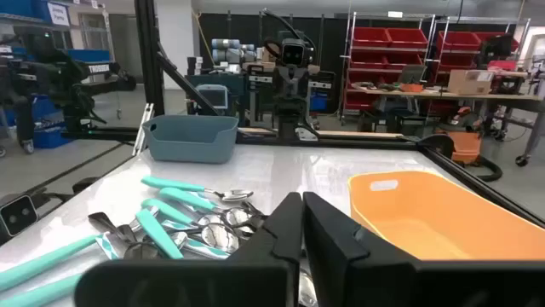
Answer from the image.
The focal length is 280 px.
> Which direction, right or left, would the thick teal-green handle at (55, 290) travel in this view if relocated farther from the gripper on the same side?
Left.
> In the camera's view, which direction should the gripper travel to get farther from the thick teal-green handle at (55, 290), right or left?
Right.
